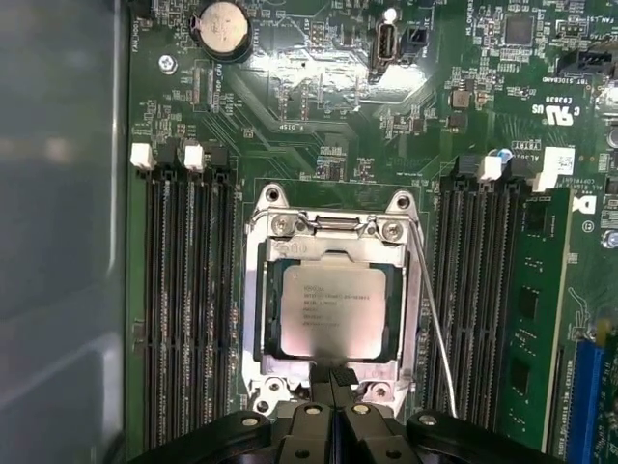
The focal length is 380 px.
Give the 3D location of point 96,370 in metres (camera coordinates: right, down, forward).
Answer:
(-0.087, 0.055, 0.157)

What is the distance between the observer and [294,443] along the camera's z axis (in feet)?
0.305

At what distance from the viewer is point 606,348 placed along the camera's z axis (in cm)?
15.9

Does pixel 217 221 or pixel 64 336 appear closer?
pixel 64 336

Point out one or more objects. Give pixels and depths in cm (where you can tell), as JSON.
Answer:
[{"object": "cpu", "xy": [333, 308], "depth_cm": 16.1}, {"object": "thin wire socket lever", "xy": [441, 346]}]

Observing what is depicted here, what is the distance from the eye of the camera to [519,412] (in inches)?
6.07

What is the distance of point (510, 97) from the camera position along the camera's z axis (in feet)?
0.533

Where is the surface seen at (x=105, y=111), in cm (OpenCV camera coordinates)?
(-8.0, -5.0, 15.0)

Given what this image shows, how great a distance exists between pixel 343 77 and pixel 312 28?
0.079 feet

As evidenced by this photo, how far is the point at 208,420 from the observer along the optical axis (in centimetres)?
17.2

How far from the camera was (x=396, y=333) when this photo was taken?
165mm

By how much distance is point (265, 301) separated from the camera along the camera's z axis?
6.47 inches

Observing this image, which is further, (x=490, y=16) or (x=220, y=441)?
(x=490, y=16)

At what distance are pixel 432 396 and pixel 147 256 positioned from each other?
14.1cm

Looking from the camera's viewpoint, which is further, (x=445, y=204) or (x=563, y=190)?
(x=445, y=204)

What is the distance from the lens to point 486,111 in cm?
16.3

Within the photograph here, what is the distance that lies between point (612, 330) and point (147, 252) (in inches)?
7.81

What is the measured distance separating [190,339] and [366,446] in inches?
3.97
